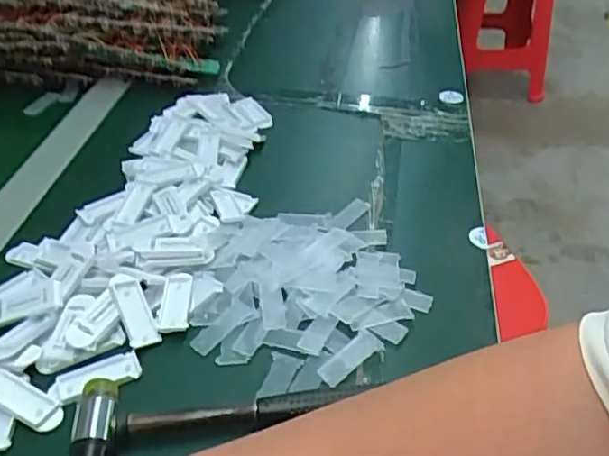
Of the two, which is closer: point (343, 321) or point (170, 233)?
point (343, 321)

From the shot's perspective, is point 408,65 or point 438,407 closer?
point 438,407

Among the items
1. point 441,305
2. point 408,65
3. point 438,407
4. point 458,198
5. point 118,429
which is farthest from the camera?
point 408,65

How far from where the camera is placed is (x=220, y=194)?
555 millimetres

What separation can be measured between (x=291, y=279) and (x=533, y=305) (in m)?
0.528

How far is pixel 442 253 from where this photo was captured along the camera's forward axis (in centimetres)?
51.3

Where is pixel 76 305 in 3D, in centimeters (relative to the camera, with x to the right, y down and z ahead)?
(-16.3, 5.6, 44.8)

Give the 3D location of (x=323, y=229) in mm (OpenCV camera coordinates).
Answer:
(16, 1, 521)

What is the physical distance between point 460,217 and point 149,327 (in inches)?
11.22

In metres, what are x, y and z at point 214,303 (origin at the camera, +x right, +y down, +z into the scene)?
(-0.066, 0.055, 0.456)

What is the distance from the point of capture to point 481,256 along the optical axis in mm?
512

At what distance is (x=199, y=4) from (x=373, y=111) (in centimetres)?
27.9

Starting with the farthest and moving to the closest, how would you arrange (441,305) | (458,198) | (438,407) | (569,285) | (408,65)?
(569,285) → (408,65) → (458,198) → (441,305) → (438,407)

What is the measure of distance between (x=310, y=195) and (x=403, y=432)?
0.358m

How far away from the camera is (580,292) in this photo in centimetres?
152.6

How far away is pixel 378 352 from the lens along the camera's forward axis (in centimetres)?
42.5

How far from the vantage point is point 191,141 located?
60.2 cm

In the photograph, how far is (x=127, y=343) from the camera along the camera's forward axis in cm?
42.5

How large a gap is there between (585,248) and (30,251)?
149.6 centimetres

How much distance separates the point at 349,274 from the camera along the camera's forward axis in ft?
1.570

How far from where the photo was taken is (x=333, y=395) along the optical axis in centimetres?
37.7

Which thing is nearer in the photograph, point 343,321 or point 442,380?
point 442,380

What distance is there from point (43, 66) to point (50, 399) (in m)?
0.448
